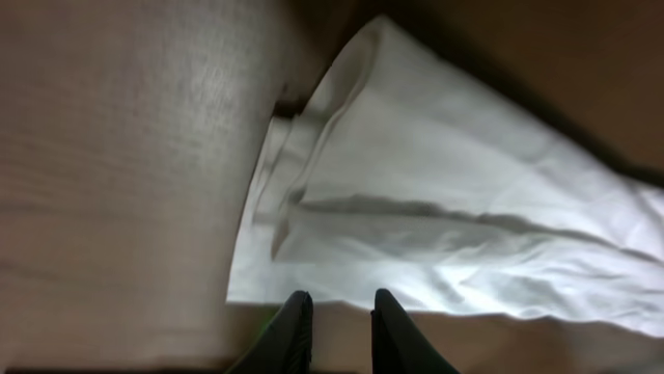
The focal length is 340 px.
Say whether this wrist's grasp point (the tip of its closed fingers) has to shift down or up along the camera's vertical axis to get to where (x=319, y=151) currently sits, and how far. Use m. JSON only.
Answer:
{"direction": "up", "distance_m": 0.048}

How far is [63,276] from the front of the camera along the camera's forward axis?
0.190 meters

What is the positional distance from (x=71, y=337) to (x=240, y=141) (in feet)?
0.698

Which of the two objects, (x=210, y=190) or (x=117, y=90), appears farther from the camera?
(x=210, y=190)

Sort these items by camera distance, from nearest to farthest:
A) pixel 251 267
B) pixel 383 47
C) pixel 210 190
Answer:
1. pixel 383 47
2. pixel 210 190
3. pixel 251 267

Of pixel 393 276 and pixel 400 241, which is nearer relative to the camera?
pixel 400 241

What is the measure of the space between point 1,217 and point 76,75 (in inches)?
3.64

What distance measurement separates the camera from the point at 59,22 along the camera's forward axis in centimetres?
10.6

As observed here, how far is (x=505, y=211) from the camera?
0.175 meters

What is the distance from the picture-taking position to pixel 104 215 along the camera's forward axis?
163 mm

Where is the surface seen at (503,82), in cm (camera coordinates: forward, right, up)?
(14.0, 7.1, 4.4)

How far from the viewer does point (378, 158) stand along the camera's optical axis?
0.135 m

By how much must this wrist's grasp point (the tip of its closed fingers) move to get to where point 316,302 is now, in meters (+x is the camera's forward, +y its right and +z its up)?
(0.149, -0.012, -0.049)

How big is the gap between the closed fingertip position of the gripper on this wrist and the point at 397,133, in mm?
67

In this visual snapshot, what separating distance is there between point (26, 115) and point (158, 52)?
0.059 m

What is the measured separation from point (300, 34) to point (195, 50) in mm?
37

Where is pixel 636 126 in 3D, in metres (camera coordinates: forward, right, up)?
(0.166, 0.150, 0.031)

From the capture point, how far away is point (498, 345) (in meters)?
0.350

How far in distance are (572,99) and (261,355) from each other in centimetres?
16.5

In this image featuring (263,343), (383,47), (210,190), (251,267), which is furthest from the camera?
(251,267)

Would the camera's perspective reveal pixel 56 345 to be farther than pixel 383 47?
Yes

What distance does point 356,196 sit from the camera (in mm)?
151

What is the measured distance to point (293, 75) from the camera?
0.417 feet

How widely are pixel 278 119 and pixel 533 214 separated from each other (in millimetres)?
142

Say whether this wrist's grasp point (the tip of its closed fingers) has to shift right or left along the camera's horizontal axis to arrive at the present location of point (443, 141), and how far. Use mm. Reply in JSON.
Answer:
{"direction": "right", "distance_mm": 44}

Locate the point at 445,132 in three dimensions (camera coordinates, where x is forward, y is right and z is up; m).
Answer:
(0.129, 0.042, 0.021)

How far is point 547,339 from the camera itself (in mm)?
356
